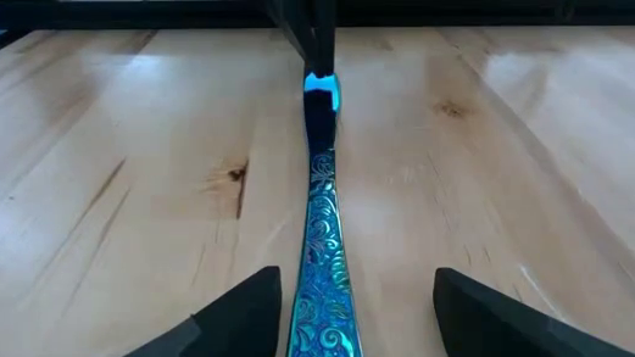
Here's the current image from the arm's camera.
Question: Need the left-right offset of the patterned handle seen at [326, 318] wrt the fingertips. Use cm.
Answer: 1.0 centimetres left

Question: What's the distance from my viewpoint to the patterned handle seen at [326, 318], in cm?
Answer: 10.3 centimetres

